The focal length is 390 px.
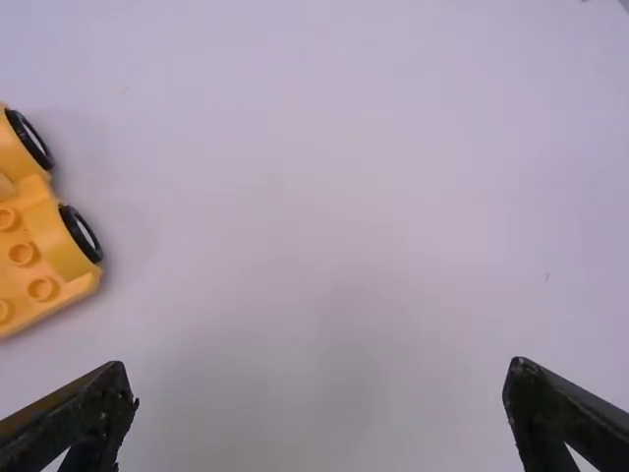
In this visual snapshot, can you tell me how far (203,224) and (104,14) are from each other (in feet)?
0.414

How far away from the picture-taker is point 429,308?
0.201 metres

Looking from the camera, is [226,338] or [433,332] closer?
[226,338]

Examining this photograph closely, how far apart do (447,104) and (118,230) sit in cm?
19.7

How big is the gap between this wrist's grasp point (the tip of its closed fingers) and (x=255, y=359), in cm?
9.0

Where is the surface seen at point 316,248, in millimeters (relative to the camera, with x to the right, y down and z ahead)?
(1, 4, 196)

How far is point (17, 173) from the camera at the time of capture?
15.3 cm

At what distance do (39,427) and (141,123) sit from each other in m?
0.161

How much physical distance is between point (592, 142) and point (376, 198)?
162 millimetres

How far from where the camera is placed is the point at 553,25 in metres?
0.271

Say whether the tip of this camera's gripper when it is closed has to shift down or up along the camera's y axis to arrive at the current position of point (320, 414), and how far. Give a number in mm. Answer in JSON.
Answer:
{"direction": "down", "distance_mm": 46}

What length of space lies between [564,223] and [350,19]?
0.592 ft

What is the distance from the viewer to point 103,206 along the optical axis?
0.179 meters

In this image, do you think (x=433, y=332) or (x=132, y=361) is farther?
(x=433, y=332)

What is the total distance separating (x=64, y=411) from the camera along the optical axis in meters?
0.071

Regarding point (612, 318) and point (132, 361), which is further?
point (612, 318)

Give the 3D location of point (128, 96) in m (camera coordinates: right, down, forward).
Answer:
(-0.095, -0.073, 0.194)

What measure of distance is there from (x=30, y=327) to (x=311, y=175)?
0.145 meters

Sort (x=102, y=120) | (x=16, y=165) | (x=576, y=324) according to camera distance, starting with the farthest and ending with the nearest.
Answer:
(x=576, y=324) → (x=102, y=120) → (x=16, y=165)

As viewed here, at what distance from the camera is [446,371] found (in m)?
0.195

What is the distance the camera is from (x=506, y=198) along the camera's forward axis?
22.8cm

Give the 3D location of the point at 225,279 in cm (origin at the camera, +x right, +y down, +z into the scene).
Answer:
(-4.3, 1.9, 18.3)

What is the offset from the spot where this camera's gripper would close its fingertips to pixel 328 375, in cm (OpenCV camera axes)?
(0.5, 2.9, 8.8)

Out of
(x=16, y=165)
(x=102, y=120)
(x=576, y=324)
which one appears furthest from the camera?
(x=576, y=324)

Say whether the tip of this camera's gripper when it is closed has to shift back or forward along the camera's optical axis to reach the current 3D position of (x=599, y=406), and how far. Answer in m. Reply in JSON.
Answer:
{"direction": "back", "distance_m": 0.027}

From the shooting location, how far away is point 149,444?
16.1 centimetres

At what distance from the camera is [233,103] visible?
0.672 feet
